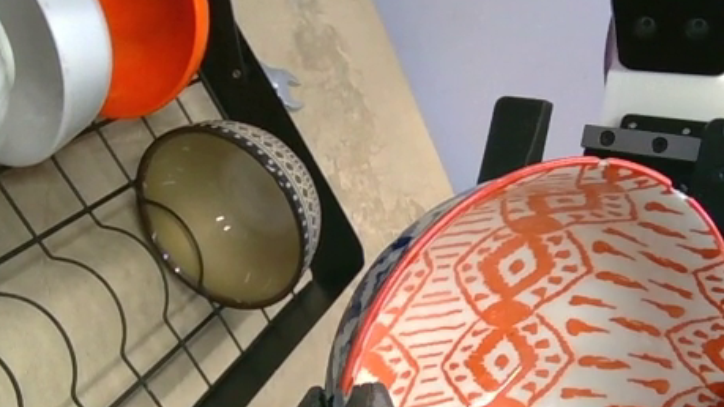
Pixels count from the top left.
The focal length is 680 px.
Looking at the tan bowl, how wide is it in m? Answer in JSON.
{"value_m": 0.11}
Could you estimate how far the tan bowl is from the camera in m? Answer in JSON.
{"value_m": 0.40}
